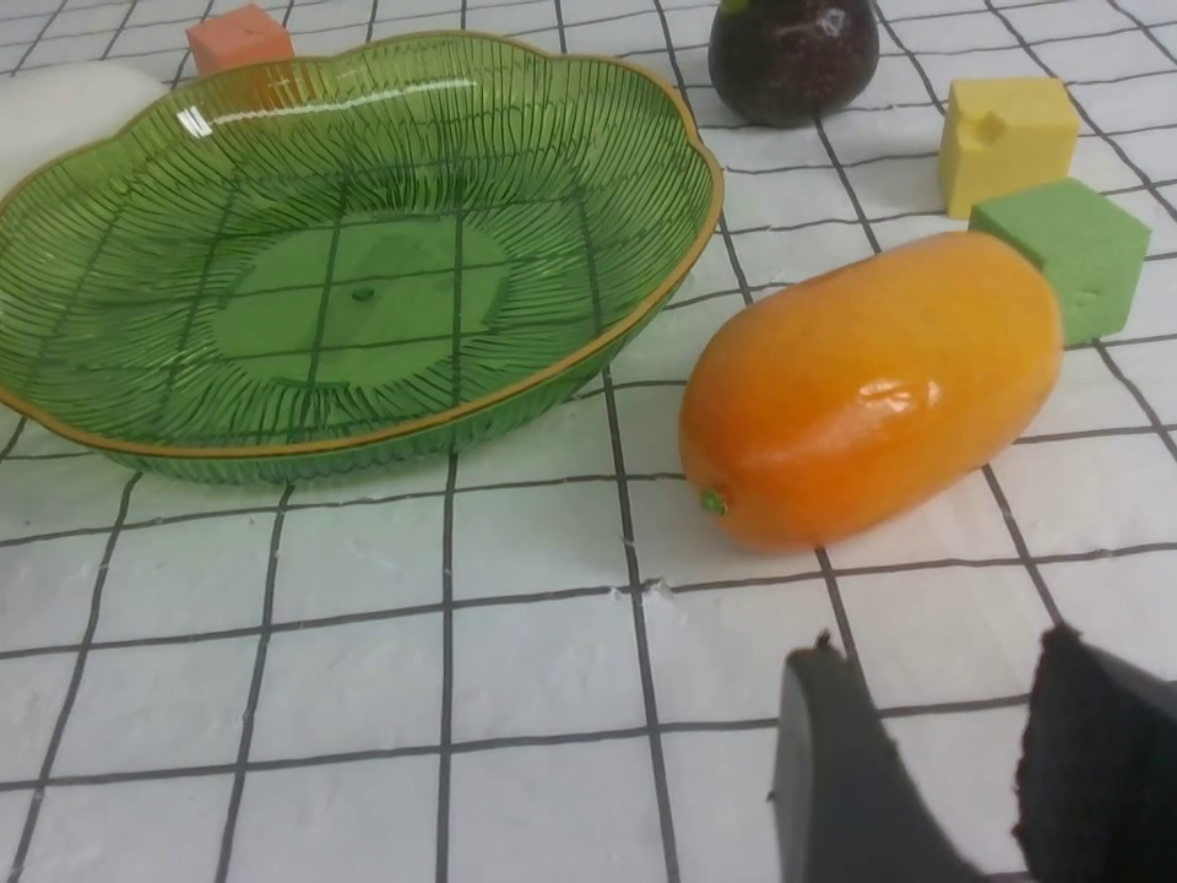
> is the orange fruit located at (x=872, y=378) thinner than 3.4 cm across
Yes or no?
No
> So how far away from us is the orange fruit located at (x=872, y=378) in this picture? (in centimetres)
25.0 cm
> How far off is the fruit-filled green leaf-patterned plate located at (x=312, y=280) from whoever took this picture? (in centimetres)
40.7 cm
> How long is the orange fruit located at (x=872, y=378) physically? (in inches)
4.1 in
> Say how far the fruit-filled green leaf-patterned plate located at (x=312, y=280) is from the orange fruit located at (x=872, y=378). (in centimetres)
22.5 cm
